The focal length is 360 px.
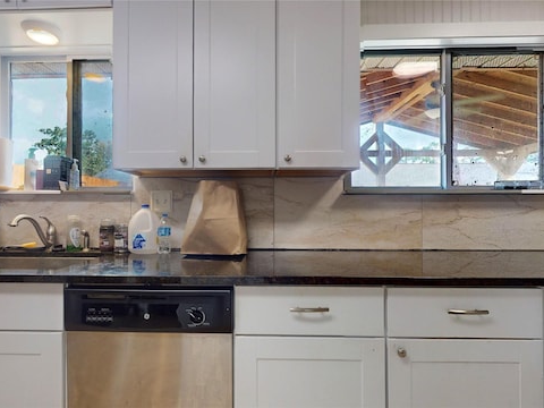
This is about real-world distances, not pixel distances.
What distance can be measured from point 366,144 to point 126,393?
157 centimetres

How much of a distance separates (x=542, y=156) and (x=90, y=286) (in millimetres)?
2230

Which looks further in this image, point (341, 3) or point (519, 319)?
point (341, 3)

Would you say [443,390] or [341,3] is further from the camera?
[341,3]

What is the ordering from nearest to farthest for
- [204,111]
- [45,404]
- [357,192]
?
[45,404]
[204,111]
[357,192]

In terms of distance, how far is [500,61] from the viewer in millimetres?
1958

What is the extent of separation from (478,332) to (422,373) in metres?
0.23

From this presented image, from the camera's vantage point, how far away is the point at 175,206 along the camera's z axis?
6.13 ft

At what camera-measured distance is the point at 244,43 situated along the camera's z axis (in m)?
1.52

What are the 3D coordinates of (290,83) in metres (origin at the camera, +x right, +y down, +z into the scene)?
(0.08, -0.51, 1.52)

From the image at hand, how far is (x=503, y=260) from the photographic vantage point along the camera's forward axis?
63.1 inches

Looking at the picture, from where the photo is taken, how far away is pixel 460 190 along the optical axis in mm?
1863

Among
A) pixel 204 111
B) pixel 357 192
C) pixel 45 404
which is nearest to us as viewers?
pixel 45 404

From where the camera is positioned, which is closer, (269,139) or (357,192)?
(269,139)

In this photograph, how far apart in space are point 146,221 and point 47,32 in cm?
106

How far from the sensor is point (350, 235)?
1.87m

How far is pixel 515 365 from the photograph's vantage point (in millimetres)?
1231

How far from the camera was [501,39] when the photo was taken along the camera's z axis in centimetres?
187

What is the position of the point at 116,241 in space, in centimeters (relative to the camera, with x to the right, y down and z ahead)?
(-80, 19, 179)

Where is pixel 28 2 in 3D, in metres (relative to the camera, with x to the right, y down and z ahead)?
(-1.09, -0.90, 1.54)

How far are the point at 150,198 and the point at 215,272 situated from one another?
0.79 m

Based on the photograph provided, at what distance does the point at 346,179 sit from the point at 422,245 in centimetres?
51

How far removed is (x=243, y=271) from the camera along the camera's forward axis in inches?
50.7
